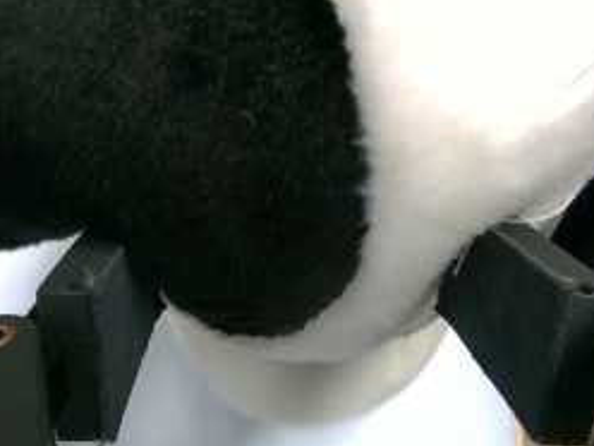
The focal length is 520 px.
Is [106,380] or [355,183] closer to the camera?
[106,380]

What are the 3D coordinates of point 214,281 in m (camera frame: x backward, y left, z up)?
(-0.083, 0.013, -0.009)

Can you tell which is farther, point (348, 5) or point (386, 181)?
point (386, 181)

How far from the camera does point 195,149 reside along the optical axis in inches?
2.82

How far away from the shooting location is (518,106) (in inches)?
3.69

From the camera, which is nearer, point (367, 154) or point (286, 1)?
point (286, 1)

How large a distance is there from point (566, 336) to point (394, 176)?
3.8 centimetres

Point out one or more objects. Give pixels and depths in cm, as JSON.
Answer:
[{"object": "black ear", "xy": [144, 128], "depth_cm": 7.0}]

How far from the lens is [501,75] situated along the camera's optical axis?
0.092 meters

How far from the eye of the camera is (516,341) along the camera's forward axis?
8.2 cm

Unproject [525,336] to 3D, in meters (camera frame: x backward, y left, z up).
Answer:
(-0.080, -0.033, -0.017)

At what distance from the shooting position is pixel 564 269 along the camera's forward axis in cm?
7.6

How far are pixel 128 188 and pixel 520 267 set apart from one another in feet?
0.194

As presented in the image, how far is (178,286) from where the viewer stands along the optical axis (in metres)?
0.084

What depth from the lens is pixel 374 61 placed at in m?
0.087

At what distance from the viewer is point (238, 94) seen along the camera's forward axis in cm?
7.2

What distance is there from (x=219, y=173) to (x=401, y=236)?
0.113 ft

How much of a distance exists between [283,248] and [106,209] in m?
0.034
